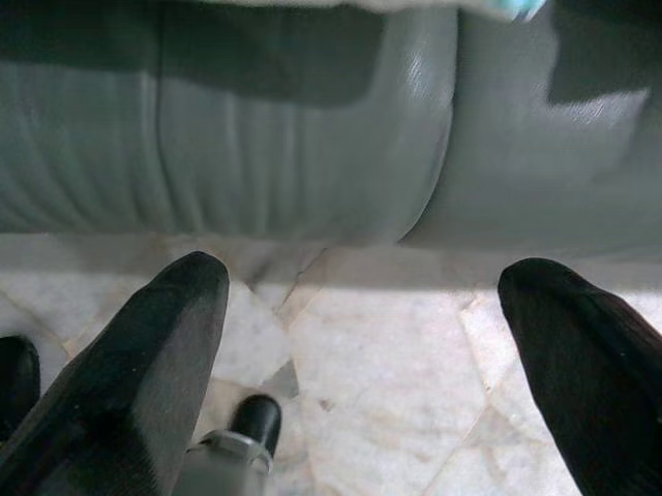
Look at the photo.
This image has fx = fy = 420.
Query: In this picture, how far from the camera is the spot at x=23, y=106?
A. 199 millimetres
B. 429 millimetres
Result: A
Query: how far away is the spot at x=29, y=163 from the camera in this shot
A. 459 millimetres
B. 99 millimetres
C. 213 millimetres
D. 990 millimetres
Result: C
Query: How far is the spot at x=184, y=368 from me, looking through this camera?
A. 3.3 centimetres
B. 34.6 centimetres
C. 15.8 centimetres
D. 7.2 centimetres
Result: D
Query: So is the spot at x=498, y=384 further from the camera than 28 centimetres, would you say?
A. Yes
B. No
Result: A
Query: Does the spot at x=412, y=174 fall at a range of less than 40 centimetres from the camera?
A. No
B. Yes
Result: B
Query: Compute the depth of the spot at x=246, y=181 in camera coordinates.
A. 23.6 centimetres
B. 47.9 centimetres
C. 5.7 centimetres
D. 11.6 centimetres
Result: A
